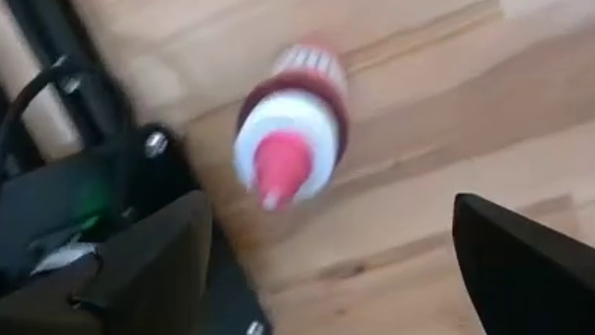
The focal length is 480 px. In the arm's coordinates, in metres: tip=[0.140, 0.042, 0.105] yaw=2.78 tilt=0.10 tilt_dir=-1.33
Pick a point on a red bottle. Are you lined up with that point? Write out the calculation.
Red bottle: at (293, 141)
Where the gripper would land: (334, 108)
Gap right in the image ~ -0.012 m
Gap up in the image ~ 0.014 m, ignoring height (the point only appears below the landing spot because of the viewpoint)
Image right, in the arm's axes = (cos(yaw), sin(yaw)) = (cos(2.78), sin(2.78)) = (-0.935, 0.354)
Image up, in the arm's axes = (-sin(yaw), cos(yaw)) = (-0.354, -0.935)
Move = gap right * image right + gap up * image up = -0.012 * (-0.935, 0.354) + 0.014 * (-0.354, -0.935) = (0.006, -0.017) m
New position = tip + move = (0.140, 0.042) + (0.006, -0.017) = (0.146, 0.025) m
Distance to move = sqrt(0.006**2 + (-0.017)**2) = 0.018 m
Lined up (within 0.02 m)? 0.018 < 0.02, so yes
